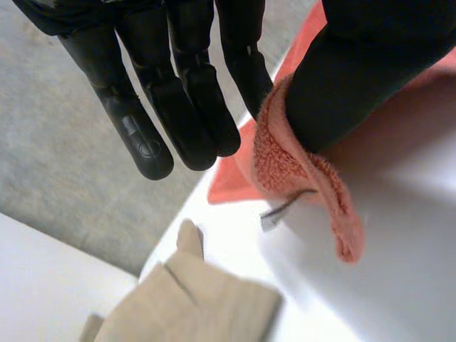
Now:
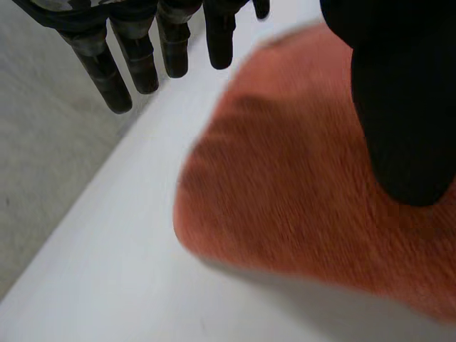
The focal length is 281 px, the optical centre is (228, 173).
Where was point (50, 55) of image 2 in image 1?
out of view
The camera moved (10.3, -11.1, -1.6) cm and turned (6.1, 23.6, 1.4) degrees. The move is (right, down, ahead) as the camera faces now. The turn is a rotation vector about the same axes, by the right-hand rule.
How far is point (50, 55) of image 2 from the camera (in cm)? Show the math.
Match in image 1: out of view, so can't triangulate
Depth ≈ 54.7 cm
